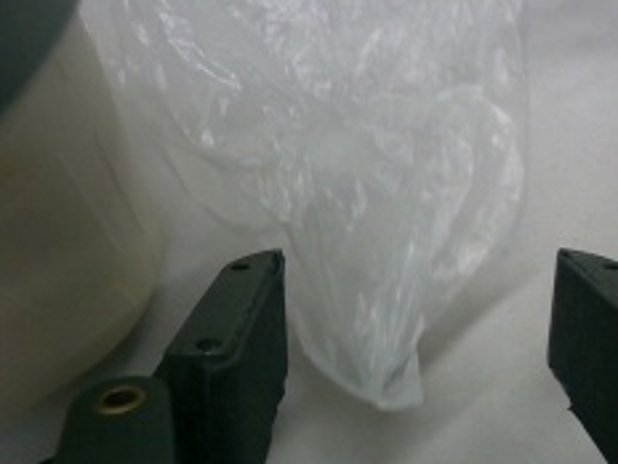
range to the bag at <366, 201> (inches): 4.8
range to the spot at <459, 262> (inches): 5.1
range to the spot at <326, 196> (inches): 4.8
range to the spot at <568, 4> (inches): 6.6
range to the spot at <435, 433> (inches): 4.5
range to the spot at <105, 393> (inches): 2.7
